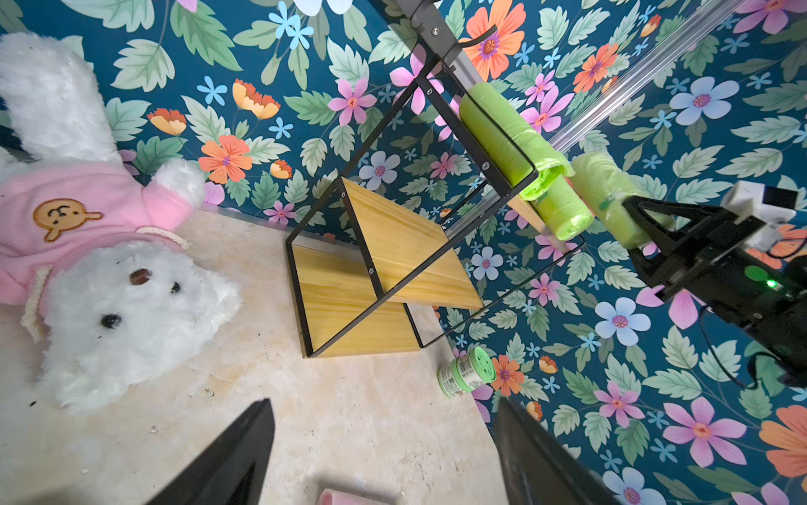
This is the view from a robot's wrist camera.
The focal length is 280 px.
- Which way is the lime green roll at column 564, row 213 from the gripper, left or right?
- right
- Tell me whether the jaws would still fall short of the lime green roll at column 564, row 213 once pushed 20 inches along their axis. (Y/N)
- N
